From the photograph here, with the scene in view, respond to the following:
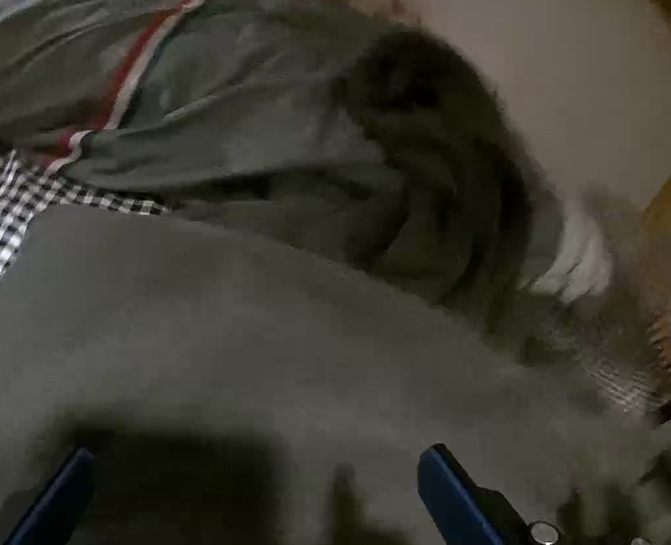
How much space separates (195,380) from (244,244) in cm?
7.5

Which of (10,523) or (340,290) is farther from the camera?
(340,290)

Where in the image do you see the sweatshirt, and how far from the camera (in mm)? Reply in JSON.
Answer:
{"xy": [264, 352], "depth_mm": 151}

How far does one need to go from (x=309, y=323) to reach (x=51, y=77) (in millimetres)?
249

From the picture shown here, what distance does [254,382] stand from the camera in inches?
5.59

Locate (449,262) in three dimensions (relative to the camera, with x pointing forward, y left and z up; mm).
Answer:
(320, -93, 10)

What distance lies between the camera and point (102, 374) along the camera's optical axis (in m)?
0.115

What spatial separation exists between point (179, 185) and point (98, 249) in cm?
11.3

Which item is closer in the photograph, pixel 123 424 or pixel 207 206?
pixel 123 424

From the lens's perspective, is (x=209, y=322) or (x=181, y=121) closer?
(x=209, y=322)

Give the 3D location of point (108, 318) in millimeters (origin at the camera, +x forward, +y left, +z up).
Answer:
(130, 83, -15)

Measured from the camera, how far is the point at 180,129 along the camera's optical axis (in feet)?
0.803

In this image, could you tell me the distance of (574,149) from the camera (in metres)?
1.067

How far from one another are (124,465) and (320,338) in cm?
9.4

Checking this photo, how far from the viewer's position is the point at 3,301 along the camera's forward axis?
0.382 ft

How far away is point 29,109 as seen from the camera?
20.8 cm

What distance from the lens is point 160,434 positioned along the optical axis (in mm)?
113

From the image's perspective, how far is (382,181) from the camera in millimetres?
303
